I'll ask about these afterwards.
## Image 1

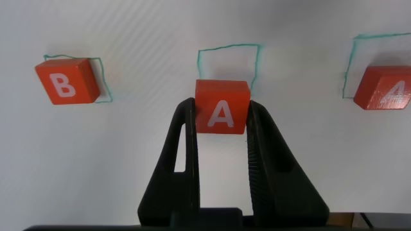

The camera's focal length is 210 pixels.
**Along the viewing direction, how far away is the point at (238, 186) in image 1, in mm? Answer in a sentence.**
In camera coordinates, the point at (238, 186) in image 1 has a depth of 223 millimetres.

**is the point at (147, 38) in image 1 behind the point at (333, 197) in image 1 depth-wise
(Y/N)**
N

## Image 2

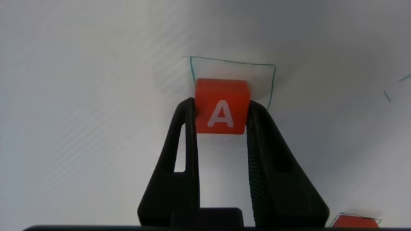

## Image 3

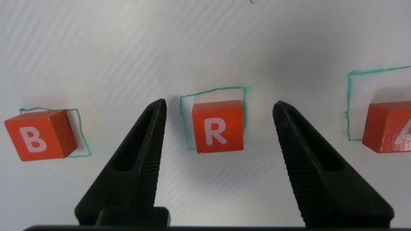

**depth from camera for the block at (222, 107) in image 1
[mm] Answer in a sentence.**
The distance from the camera to the block at (222, 107) in image 1 is 119 millimetres.

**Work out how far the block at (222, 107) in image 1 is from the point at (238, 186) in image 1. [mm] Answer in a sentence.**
Going straight from the block at (222, 107) in image 1 to the point at (238, 186) in image 1 covers 135 millimetres.

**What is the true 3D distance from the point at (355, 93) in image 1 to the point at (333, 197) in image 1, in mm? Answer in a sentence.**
The actual distance between the point at (355, 93) in image 1 and the point at (333, 197) in image 1 is close to 136 millimetres.

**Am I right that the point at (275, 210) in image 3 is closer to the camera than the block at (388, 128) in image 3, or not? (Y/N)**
N

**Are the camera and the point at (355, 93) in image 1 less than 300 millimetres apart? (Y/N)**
Y

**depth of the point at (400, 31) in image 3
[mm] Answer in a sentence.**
Measured from the camera, the point at (400, 31) in image 3 is 120 millimetres away.

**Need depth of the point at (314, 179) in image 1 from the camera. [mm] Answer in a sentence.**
By my estimate, the point at (314, 179) in image 1 is 218 millimetres from the camera.

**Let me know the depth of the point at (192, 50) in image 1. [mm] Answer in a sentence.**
Along the camera's viewing axis, the point at (192, 50) in image 1 is 143 millimetres out.

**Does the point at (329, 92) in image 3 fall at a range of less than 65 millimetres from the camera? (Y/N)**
N

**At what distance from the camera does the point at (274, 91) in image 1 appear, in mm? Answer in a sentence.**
The point at (274, 91) in image 1 has a depth from the camera of 161 millimetres.

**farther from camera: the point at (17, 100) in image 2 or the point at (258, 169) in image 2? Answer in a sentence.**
As for the point at (17, 100) in image 2 and the point at (258, 169) in image 2, the farther away is the point at (17, 100) in image 2.

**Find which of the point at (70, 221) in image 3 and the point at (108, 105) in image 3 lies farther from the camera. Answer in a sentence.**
Comparing the point at (70, 221) in image 3 with the point at (108, 105) in image 3, the object at greater depth is the point at (70, 221) in image 3.

